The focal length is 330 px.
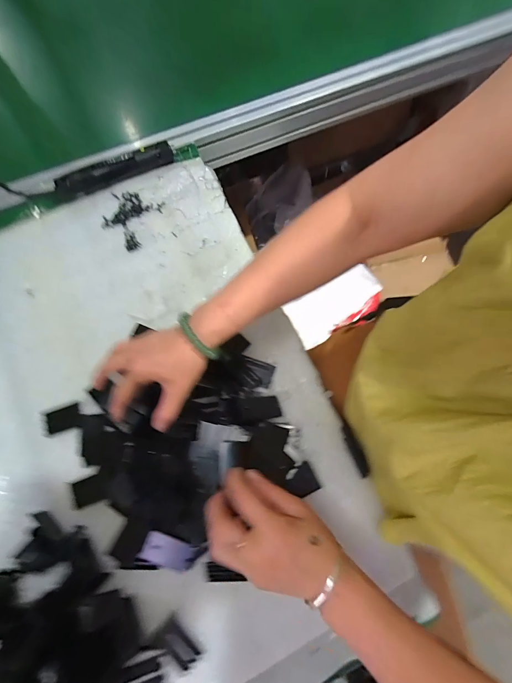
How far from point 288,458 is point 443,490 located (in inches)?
9.59

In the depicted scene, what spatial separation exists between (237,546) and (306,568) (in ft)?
0.202

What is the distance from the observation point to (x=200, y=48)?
1058 millimetres

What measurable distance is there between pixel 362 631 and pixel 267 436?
21.6 centimetres

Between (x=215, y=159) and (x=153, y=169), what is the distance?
5.57 inches

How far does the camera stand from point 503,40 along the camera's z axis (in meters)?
0.678

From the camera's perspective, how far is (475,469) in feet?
0.595

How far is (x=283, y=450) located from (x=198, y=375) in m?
0.162

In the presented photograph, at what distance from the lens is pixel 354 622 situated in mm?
259

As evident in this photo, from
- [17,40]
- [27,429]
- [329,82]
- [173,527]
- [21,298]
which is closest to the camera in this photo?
[173,527]

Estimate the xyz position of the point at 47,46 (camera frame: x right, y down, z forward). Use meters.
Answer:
(-0.537, -0.760, 0.846)

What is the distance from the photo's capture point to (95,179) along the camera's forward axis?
53.5cm

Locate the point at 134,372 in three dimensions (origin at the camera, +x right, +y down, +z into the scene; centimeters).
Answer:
(-13.1, 3.4, 35.3)

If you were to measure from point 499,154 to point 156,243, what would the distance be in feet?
1.498

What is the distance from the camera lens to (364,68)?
25.10 inches

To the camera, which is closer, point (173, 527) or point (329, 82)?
point (173, 527)

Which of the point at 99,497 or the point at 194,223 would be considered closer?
the point at 99,497

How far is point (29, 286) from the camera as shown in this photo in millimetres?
500

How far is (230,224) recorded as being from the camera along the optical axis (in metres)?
0.535

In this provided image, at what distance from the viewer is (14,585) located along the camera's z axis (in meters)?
0.397

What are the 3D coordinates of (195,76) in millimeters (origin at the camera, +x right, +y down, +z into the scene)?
(-207, -906, 1125)

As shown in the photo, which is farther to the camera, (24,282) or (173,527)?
(24,282)

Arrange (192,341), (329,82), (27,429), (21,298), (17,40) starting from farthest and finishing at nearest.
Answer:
(17,40), (329,82), (21,298), (27,429), (192,341)
